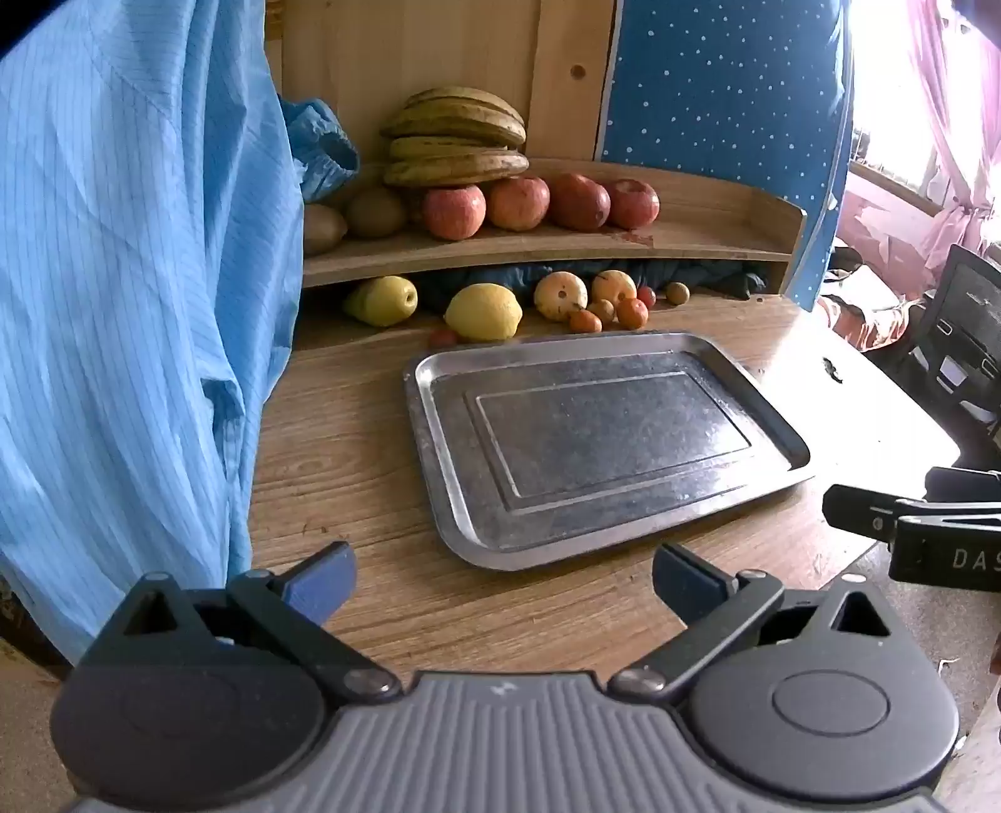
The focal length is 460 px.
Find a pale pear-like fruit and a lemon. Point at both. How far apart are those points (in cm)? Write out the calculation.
Pale pear-like fruit: pixel (382, 301), depth ≈ 38.9 cm
Lemon: pixel (483, 311), depth ≈ 37.6 cm
Offset in the image plane ≈ 9.1 cm
Depth offset = 38.9 - 37.6 = 1.3 cm
Distance = √(offset in the image plane² + depth offset²) = √(9.1² + 1.3²) = 9.2 cm
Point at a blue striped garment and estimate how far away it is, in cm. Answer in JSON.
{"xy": [126, 313], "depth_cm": 14.0}
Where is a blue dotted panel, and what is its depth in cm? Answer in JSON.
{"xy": [719, 82], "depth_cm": 43.2}
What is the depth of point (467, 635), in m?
0.216
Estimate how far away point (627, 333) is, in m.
0.417
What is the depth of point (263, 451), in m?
0.293
